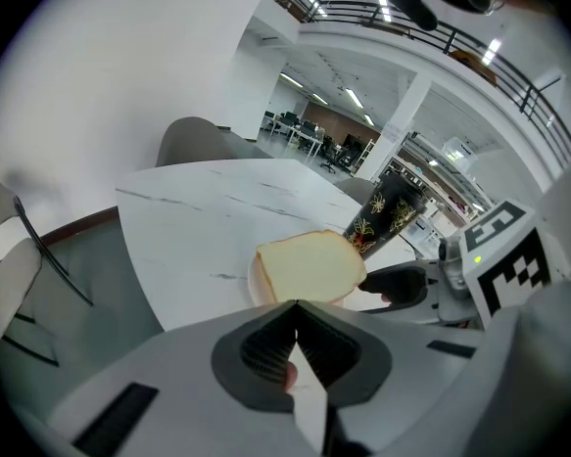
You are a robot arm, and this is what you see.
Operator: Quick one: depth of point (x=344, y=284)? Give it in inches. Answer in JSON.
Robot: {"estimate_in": 6.2}
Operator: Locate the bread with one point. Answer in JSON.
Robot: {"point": [311, 267]}
